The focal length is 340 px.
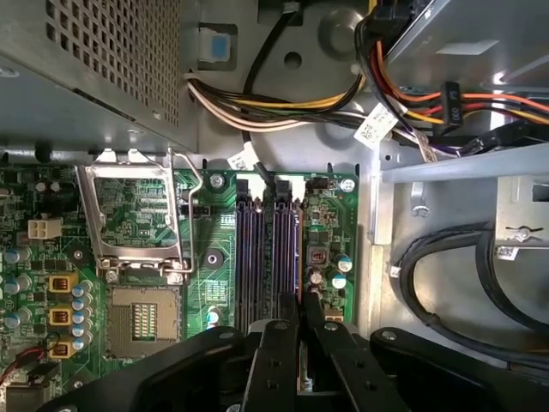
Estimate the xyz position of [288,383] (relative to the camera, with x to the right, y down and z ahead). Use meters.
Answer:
(0.003, 0.042, 0.081)

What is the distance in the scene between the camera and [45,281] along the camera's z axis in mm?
186

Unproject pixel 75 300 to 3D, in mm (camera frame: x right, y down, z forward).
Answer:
(-106, 48, 179)

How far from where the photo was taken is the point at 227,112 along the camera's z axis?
17.7 cm

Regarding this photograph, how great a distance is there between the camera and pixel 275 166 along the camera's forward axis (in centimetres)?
19.4

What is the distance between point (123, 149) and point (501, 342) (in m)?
0.25

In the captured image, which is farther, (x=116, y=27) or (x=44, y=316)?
(x=44, y=316)

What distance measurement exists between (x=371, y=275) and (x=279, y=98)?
0.385 feet

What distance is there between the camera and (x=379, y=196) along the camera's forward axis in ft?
0.63

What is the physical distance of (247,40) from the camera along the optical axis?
0.626 ft

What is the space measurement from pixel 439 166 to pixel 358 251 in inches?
3.38

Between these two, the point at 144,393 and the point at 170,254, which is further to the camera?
the point at 170,254

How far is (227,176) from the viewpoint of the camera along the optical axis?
0.18 metres

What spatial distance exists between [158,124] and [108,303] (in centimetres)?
11.4

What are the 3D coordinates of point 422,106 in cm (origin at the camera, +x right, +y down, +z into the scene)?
(7.2, -5.1, 16.4)

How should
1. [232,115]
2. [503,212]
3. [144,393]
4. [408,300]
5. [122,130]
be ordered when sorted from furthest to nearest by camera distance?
1. [408,300]
2. [232,115]
3. [503,212]
4. [122,130]
5. [144,393]

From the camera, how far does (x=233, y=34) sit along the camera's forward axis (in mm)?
191

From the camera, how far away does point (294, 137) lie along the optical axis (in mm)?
194

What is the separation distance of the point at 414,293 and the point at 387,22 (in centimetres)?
14.9

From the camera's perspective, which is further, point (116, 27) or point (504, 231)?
point (504, 231)

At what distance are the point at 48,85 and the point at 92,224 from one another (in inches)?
4.79

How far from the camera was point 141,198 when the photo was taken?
185mm

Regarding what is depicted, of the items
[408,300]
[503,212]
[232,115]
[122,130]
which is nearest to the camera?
[122,130]
